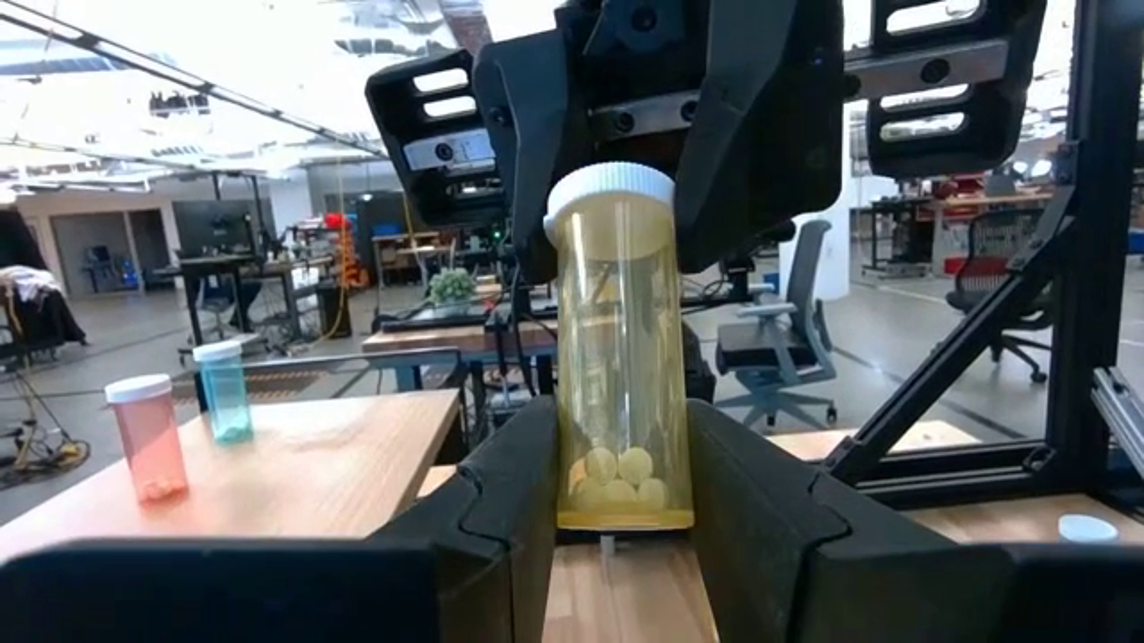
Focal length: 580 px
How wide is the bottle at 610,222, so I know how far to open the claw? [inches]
approximately 0.9 in
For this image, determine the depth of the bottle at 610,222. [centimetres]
approximately 11.3 cm
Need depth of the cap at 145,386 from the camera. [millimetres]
approximately 278 mm
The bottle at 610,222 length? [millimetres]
approximately 69 mm
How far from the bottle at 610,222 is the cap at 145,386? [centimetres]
approximately 27.6 cm
